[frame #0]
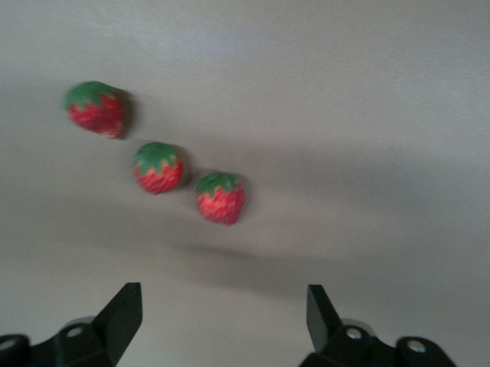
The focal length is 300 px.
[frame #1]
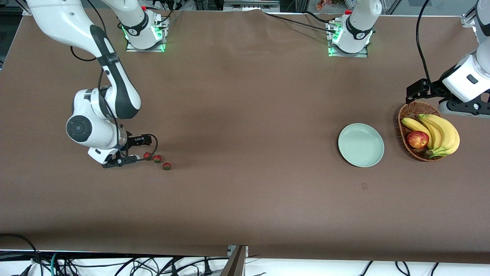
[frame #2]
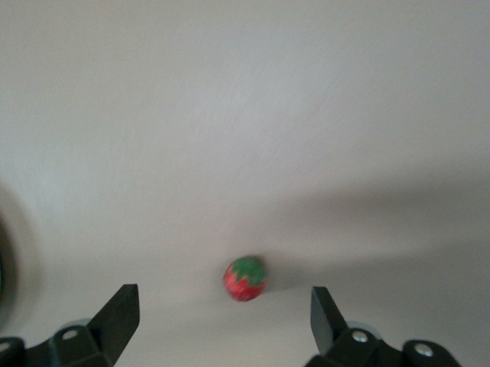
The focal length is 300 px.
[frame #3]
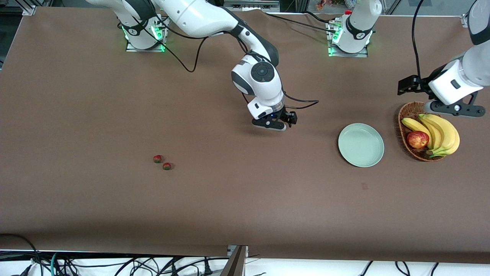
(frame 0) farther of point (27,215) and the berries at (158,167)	Point (27,215)
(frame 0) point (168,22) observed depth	180 millimetres
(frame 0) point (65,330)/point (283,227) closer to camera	Point (65,330)
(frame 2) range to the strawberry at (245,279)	221 millimetres
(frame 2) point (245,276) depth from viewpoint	221 millimetres
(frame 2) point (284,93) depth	215 millimetres
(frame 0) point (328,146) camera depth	198 millimetres
